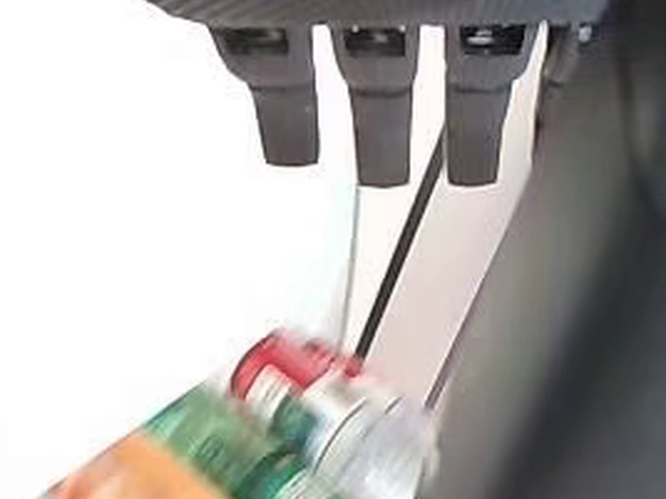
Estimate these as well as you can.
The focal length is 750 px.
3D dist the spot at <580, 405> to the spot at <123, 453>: 17.5 in
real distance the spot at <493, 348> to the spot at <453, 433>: 0.6 in
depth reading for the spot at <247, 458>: 18.9 in
